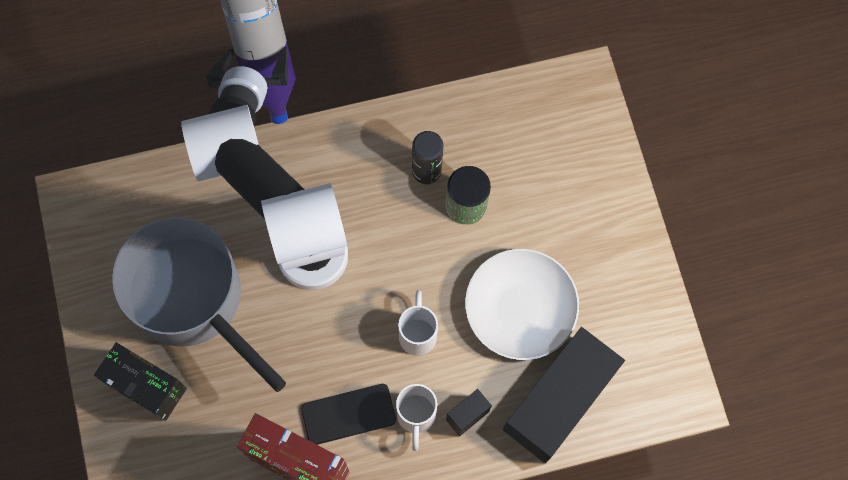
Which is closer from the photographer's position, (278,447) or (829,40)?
(278,447)

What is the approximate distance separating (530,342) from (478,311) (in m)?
0.104

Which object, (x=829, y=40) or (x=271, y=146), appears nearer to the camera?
(x=271, y=146)

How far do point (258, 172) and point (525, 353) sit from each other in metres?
0.597

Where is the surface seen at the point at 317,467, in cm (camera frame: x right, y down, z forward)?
(-16.1, 34.3, 186.3)

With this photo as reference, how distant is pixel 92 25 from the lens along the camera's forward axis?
2.954m

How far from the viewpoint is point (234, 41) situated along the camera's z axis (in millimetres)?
2014

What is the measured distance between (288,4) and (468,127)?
36.08 inches

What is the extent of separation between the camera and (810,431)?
2704mm

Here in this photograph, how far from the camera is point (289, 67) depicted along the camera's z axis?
6.785 feet

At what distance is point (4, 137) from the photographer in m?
2.871

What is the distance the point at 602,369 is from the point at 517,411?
157 millimetres

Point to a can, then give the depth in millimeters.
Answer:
[467, 195], 2089 millimeters

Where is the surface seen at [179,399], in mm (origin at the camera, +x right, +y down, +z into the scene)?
(-414, 270, 2090)

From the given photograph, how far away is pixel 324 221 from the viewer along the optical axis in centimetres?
171.9

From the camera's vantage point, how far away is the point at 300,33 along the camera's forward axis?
2.956m

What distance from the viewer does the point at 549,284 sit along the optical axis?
2148 millimetres

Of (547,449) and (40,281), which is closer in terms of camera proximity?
(547,449)
